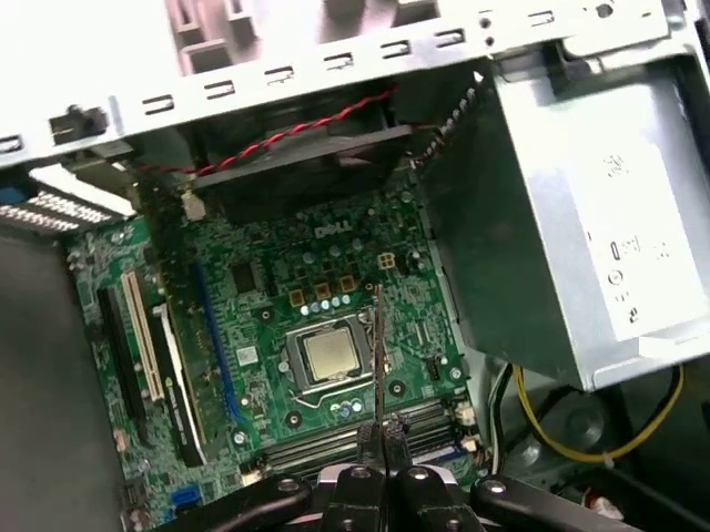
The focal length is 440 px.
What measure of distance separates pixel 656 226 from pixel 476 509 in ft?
0.476

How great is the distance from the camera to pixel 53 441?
24.1 centimetres

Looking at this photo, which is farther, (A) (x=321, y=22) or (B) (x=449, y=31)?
(A) (x=321, y=22)

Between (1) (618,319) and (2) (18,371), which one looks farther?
(2) (18,371)

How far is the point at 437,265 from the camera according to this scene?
0.322 m

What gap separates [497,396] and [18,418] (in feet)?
0.935

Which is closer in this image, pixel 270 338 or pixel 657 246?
pixel 657 246

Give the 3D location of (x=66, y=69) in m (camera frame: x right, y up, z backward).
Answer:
(-0.212, 0.148, -0.318)

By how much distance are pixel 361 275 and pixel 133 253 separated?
0.520ft

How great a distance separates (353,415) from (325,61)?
9.13 inches

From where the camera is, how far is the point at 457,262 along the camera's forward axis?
293 mm

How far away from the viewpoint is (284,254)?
1.017 ft

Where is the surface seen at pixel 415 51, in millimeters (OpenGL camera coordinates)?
(22, 82, -163)

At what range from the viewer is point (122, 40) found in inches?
12.69

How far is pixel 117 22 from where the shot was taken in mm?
323

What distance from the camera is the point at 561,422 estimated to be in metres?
0.329

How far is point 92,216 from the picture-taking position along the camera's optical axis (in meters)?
0.275

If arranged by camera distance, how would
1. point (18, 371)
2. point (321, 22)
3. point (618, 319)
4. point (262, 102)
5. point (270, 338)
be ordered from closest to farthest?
point (262, 102) → point (618, 319) → point (18, 371) → point (270, 338) → point (321, 22)

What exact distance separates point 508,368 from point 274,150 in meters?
0.226

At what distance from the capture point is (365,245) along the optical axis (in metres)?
0.314

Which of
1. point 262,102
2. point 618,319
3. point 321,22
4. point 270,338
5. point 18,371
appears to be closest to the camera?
point 262,102

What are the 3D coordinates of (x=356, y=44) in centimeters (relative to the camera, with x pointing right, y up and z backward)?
(0.1, 8.3, -16.0)

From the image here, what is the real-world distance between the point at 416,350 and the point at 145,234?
0.207m
